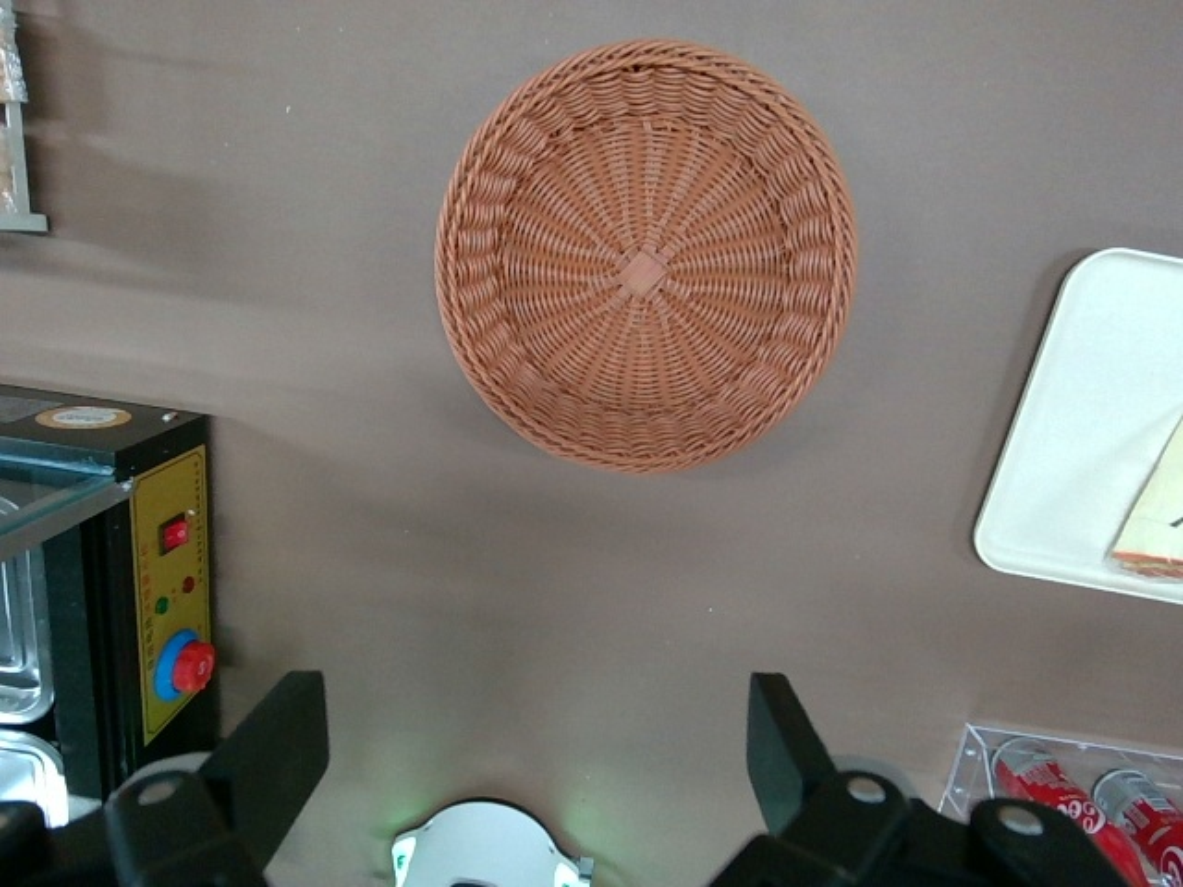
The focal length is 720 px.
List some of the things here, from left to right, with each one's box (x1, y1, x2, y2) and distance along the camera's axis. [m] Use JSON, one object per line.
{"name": "black yellow machine", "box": [0, 386, 218, 824], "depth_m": 0.526}
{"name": "round wicker basket", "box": [436, 41, 856, 473], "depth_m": 0.536}
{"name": "clear plastic container", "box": [939, 724, 1183, 887], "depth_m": 0.662}
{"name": "white tray", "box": [974, 249, 1183, 602], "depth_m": 0.558}
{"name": "red soda can", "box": [993, 737, 1150, 887], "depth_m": 0.622}

